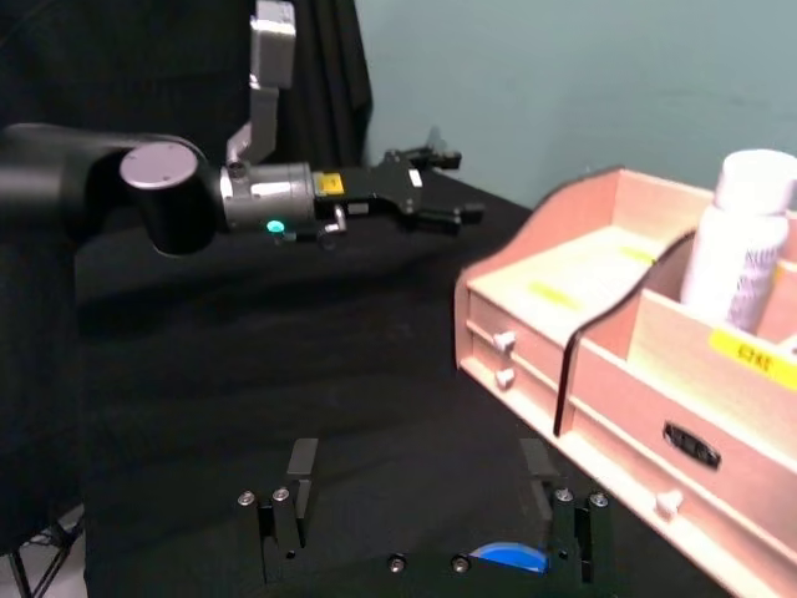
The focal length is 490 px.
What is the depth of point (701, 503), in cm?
26.7
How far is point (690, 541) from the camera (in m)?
0.275
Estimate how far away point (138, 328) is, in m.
0.517
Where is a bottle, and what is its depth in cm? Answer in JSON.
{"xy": [742, 231], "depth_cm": 26.6}
